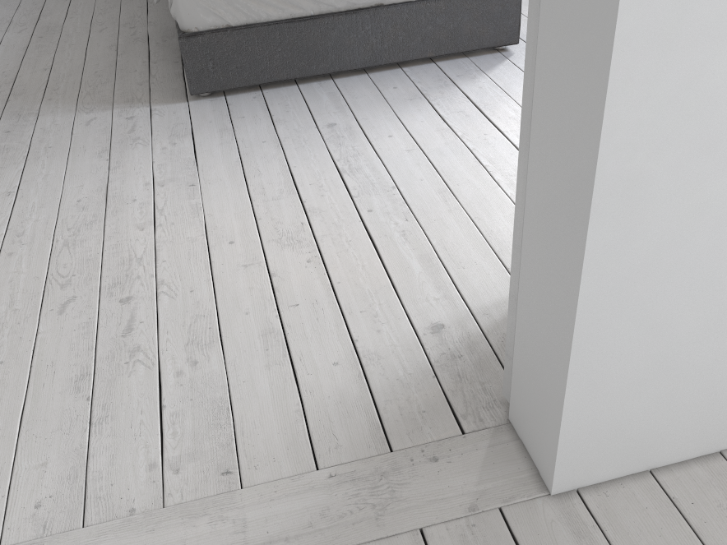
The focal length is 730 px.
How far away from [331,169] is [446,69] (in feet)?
3.54

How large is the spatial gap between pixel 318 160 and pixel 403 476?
154 centimetres

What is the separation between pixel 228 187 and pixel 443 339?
45.7 inches

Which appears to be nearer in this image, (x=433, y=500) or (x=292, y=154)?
(x=433, y=500)

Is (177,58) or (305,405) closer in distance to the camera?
(305,405)

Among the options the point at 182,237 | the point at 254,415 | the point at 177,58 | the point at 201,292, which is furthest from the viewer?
the point at 177,58

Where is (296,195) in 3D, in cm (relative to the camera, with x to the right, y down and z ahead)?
(-25, -28, 266)

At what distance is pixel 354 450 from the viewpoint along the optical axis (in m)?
1.70

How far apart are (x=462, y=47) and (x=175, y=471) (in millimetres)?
2622

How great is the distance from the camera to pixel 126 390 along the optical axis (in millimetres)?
1908

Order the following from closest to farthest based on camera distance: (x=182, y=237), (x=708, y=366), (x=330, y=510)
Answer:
1. (x=708, y=366)
2. (x=330, y=510)
3. (x=182, y=237)

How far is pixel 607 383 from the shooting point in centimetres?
140

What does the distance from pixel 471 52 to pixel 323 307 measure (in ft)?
6.88

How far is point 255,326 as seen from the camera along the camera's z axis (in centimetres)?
208

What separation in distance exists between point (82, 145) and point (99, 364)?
144 centimetres

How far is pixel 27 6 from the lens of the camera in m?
4.91

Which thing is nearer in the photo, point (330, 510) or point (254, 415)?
point (330, 510)

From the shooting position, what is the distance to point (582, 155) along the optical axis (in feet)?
3.71

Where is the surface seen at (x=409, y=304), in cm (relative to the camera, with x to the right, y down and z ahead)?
(13, 9, 211)

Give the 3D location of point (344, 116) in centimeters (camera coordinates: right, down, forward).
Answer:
(-8, -68, 317)

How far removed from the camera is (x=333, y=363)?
1936mm

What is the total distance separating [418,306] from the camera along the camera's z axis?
210cm

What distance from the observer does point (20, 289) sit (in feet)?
7.51
